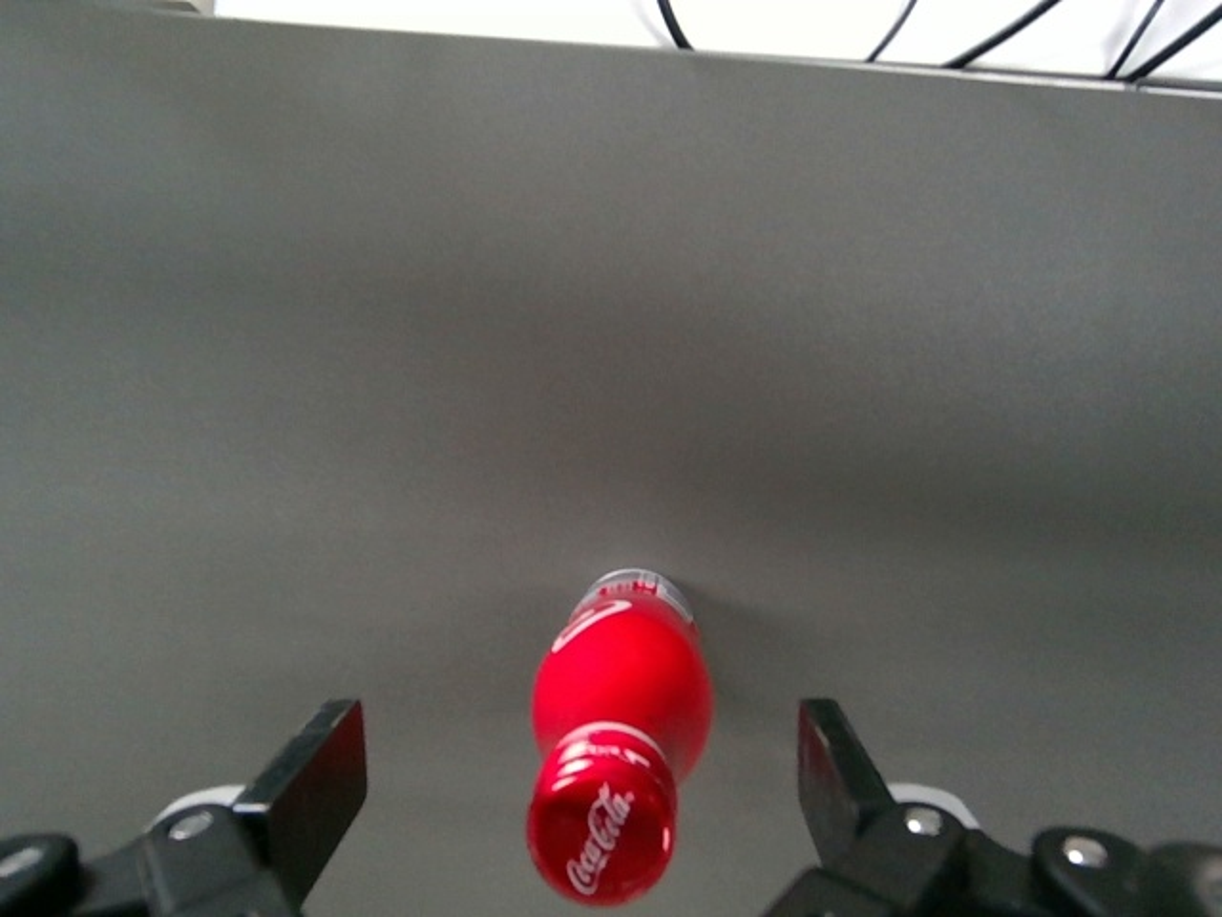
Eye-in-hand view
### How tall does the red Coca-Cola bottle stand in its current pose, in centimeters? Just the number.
18.6

